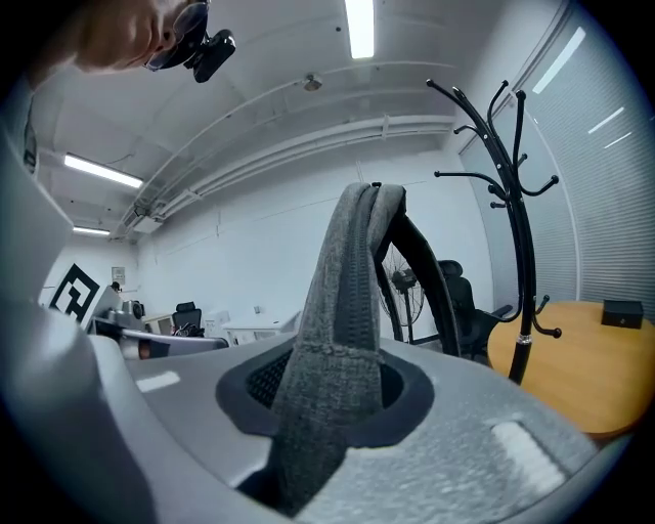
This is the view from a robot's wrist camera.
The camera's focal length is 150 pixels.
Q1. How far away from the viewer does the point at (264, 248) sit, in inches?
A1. Its depth is about 79.5 in.

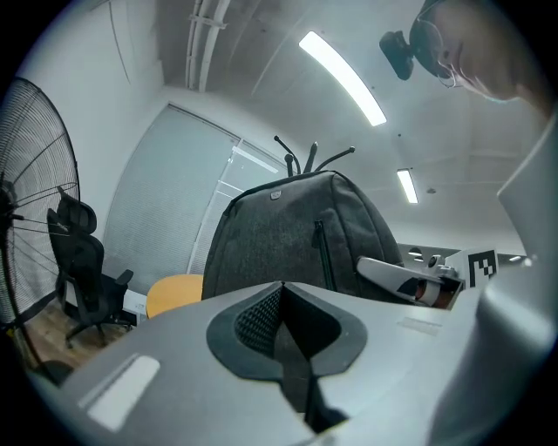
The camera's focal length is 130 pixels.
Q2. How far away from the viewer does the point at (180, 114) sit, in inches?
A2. Its depth is about 40.8 in.

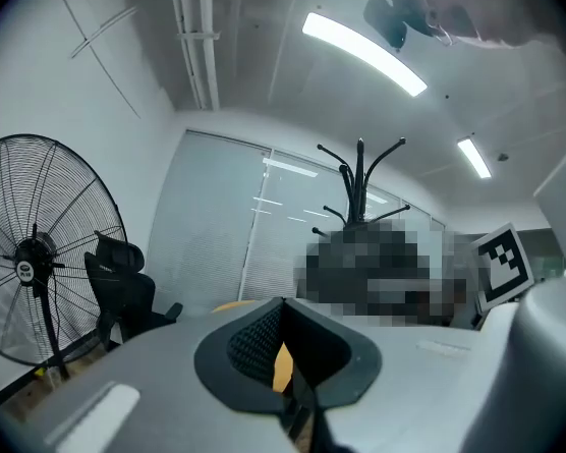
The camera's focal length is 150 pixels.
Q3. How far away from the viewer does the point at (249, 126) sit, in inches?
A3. Its depth is about 62.7 in.

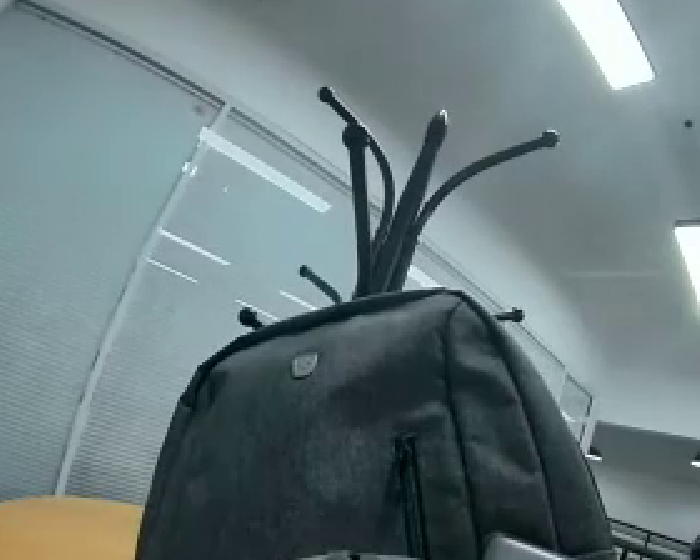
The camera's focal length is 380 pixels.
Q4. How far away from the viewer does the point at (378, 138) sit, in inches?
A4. Its depth is about 79.6 in.

